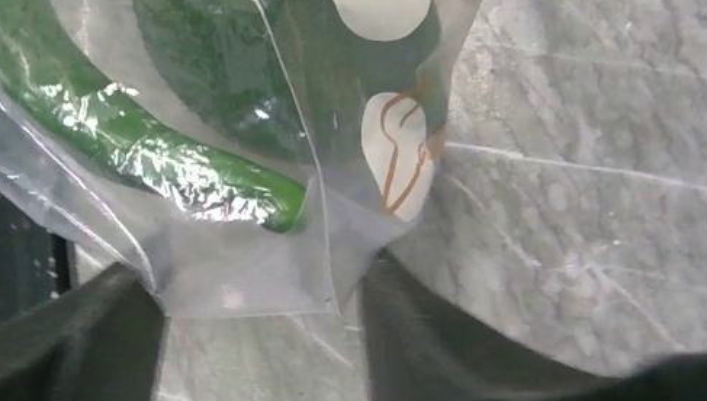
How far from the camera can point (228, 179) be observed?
117 mm

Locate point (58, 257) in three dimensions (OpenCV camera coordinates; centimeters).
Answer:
(-13.5, 2.6, 27.7)

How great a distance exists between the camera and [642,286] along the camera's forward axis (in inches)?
9.29

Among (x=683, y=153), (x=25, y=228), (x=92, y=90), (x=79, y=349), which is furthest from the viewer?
(x=25, y=228)

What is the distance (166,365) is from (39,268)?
7.6cm

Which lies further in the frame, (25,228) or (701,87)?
(25,228)

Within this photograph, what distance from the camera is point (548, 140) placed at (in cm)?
24.4

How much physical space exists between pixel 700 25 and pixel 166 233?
0.21 meters

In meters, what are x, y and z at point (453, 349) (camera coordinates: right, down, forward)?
(0.013, 0.019, 0.085)

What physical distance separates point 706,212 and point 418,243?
10.0cm

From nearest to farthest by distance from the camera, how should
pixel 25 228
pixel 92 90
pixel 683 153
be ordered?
pixel 92 90, pixel 683 153, pixel 25 228

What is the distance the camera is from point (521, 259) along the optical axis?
0.798 feet

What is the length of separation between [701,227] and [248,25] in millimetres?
189

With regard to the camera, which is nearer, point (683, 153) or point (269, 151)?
point (269, 151)

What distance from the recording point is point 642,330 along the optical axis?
23.5 centimetres

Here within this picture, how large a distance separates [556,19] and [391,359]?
0.609ft

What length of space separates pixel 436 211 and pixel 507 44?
70 mm

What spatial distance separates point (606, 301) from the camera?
9.36 inches

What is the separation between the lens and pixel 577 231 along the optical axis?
24.0 centimetres

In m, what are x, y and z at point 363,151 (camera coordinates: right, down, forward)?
(0.002, -0.010, 0.125)

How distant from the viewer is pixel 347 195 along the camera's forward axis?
0.13 m

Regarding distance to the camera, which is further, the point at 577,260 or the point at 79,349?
the point at 577,260

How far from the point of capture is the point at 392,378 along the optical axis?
0.329 ft
